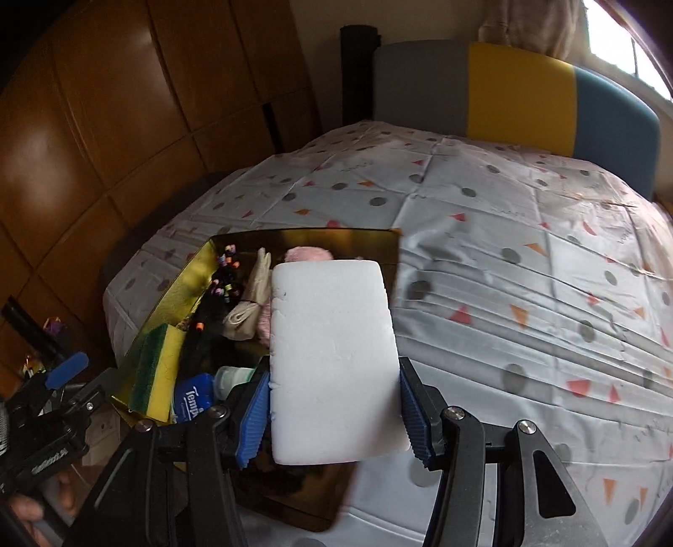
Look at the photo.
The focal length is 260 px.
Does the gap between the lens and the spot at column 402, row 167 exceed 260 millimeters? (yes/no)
Yes

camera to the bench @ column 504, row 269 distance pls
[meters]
0.269 meters

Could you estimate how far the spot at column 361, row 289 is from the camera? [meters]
0.123 meters

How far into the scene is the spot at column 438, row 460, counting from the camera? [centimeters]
6.2 centimeters

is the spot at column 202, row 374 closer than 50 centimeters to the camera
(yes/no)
Yes

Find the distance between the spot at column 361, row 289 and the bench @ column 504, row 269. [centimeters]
24.7 centimeters

